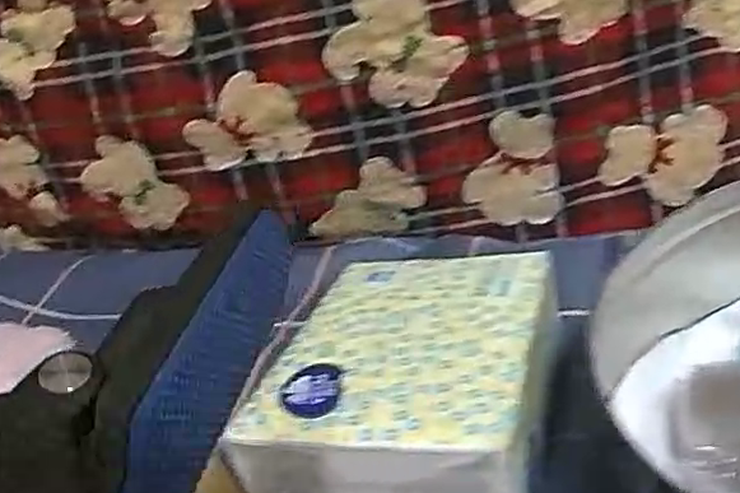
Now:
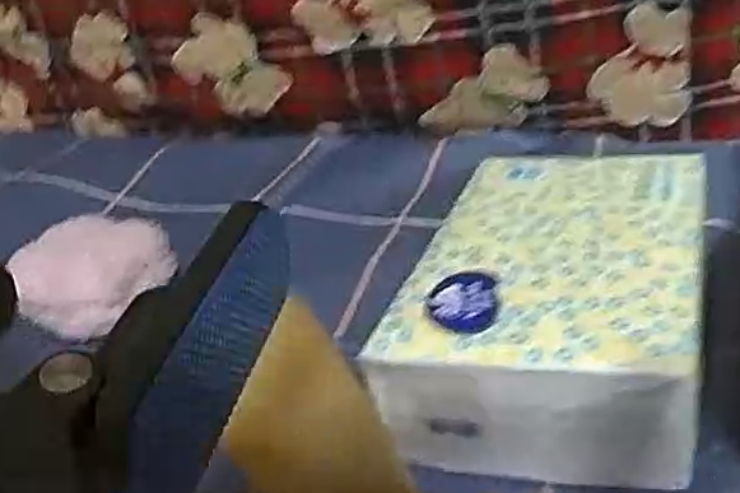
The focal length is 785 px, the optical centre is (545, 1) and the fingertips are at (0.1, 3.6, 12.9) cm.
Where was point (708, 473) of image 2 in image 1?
out of view
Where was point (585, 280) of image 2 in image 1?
[418, 369]
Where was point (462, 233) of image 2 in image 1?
[318, 331]
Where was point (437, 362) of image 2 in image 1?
[284, 442]
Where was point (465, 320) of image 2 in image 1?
[311, 406]
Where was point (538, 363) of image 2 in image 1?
[368, 442]
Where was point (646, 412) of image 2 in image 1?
[475, 485]
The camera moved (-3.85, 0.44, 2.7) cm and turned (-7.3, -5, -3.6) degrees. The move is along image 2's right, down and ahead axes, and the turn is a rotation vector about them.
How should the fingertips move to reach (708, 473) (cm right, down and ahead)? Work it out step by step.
In image 1: out of view, so can't triangulate
Depth ≈ 20.0 cm
Right of the camera ≈ 4.9 cm
Down from the camera ≈ 14.1 cm
Offset = (right, down, depth) - fingertips = (4.9, 14.1, 20.0) - (0.1, 3.6, 12.9) = (4.8, 10.5, 7.1) cm
Would closing now pinch that exact spot? no
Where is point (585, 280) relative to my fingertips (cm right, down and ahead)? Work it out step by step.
In image 1: (418, 369)
Lens distortion: too large to triangulate
Depth ≈ 22.2 cm
Right of the camera ≈ 1.2 cm
Down from the camera ≈ 8.3 cm
Offset = (right, down, depth) - fingertips = (1.2, 8.3, 22.2) - (0.1, 3.6, 12.9) = (1.1, 4.7, 9.3) cm
Would closing now pinch that exact spot? no
